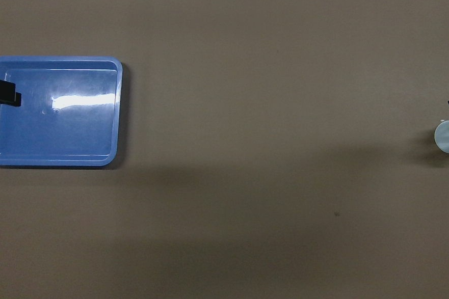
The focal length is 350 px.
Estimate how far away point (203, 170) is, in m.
0.86
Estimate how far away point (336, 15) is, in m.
0.93
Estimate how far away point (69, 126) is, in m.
0.86
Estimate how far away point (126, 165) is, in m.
0.85
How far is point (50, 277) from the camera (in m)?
0.81
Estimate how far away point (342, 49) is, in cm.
91.2
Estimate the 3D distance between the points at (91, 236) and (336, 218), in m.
0.58
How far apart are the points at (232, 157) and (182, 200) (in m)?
0.16
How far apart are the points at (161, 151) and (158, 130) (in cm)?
5.3
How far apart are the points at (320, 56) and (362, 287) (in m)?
0.57
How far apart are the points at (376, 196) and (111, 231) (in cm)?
64.2
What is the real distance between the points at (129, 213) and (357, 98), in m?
0.63
